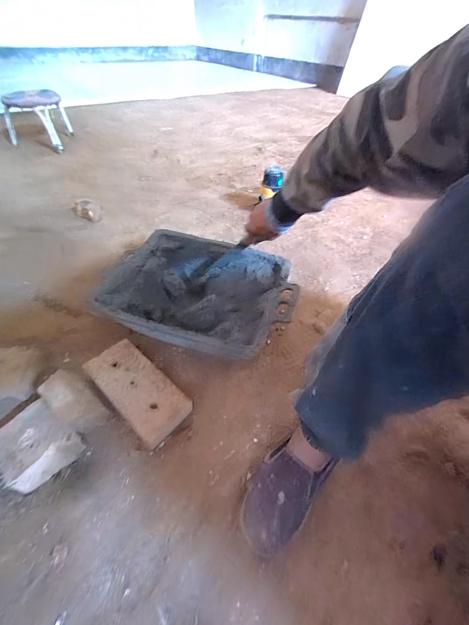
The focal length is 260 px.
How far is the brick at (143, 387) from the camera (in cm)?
54.6
